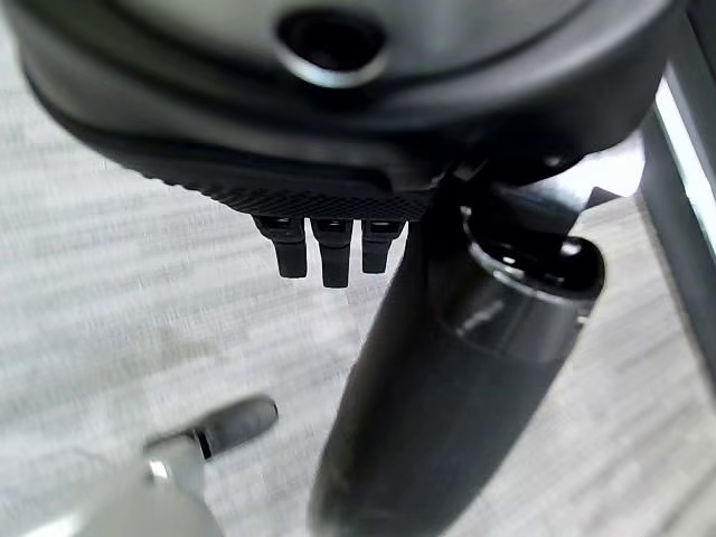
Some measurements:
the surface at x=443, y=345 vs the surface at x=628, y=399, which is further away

the surface at x=628, y=399

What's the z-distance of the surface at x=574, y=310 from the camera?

6.4 cm

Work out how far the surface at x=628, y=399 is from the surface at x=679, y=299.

36.2 cm

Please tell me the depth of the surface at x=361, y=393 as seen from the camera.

9.4 cm

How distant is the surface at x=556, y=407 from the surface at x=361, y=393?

83.3 cm

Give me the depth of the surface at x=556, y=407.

76.9 cm

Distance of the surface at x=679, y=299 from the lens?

96.0 cm

